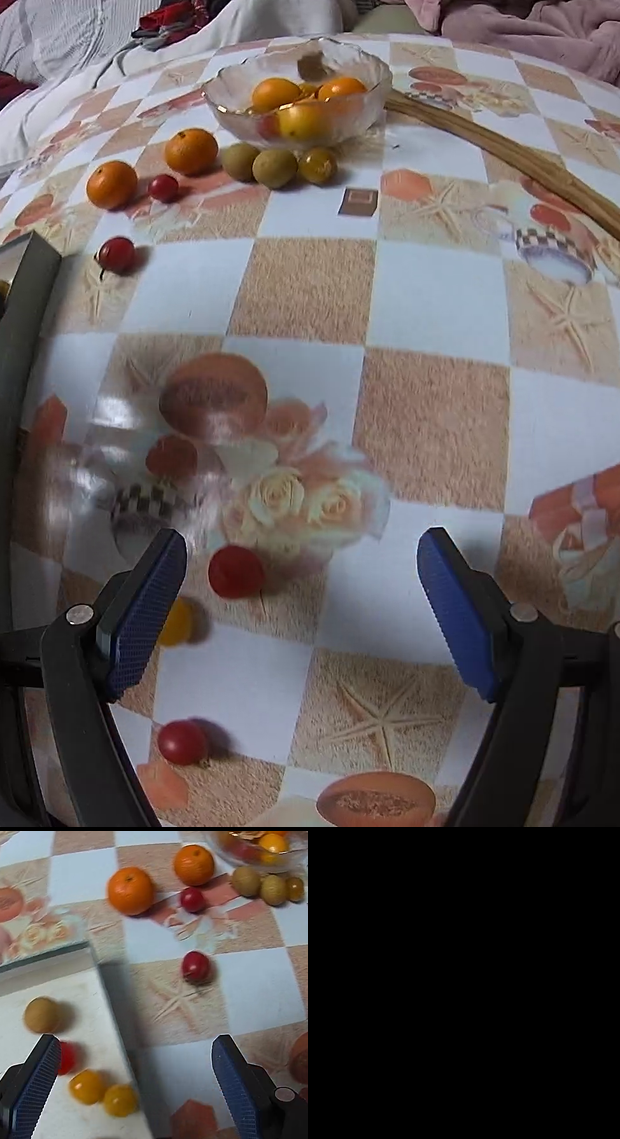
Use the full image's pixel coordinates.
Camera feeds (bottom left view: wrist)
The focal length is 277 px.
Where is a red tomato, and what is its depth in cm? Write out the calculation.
Location: (195, 966)
Endpoints: (197, 951), (197, 986)
Apparent size = 986 − 951 = 35 px
Real size ≈ 2.5 cm
Depth = focal length × real size ÷ apparent size = 277 × 2.5 ÷ 35 = 19.8 cm
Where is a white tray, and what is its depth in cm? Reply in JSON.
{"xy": [91, 1016], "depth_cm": 19.0}
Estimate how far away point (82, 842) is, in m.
0.264
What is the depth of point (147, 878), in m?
0.206
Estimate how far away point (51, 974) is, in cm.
19.4
